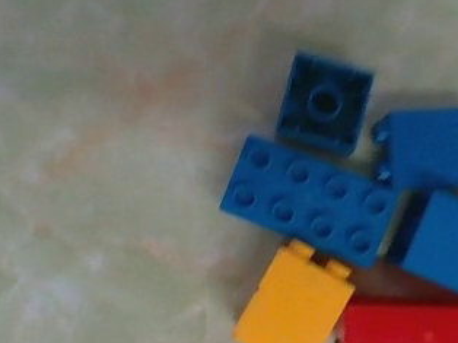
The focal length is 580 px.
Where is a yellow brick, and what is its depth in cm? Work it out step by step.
Pixel: (295, 304)
Endpoints: (258, 285), (333, 328)
Apparent span = sqrt((333 - 258)^2 + (328 - 285)^2) = 86 px
Physical span ≈ 3.2 cm
Depth = focal length * physical span / apparent span = 580 * 3.2 / 86 = 21.6 cm
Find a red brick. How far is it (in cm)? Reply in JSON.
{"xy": [428, 333], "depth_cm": 21.5}
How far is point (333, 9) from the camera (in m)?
0.244
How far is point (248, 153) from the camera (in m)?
0.219
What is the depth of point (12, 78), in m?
0.236
